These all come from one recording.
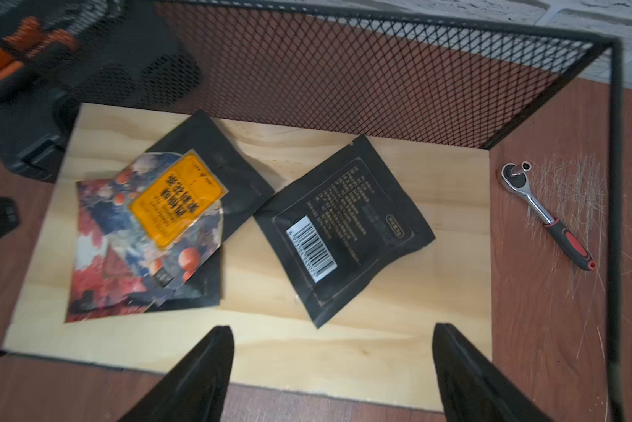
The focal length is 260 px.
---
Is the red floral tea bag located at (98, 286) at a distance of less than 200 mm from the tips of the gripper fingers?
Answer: Yes
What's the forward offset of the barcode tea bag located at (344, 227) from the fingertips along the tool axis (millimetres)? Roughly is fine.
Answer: 74 mm
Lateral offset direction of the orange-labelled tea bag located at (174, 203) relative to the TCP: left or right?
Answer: Left
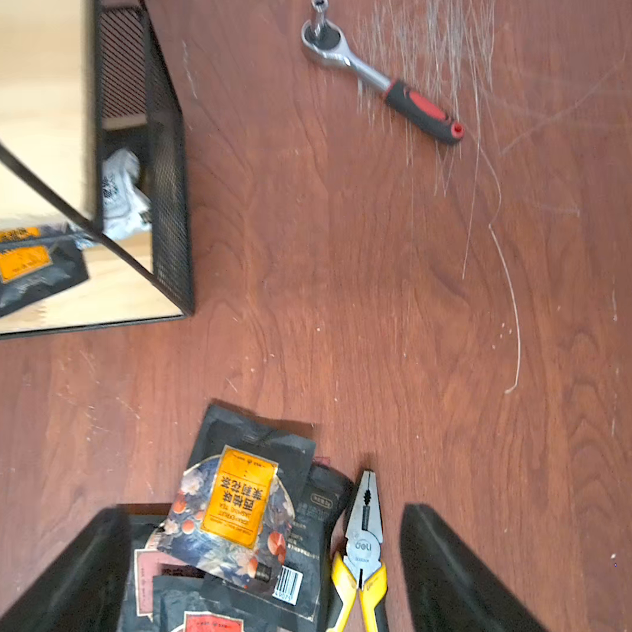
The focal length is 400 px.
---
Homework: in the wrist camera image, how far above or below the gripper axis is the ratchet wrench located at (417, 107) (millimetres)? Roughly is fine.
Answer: Up by 80 mm
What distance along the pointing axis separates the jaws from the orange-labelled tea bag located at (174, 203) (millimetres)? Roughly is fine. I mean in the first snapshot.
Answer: 75 mm
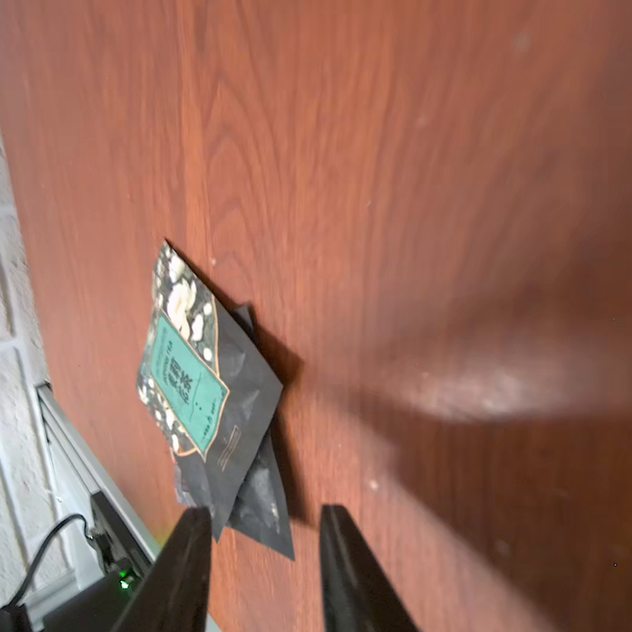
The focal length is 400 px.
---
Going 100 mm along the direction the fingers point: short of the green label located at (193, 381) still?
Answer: No
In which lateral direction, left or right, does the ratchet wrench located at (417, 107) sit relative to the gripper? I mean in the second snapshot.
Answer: Right
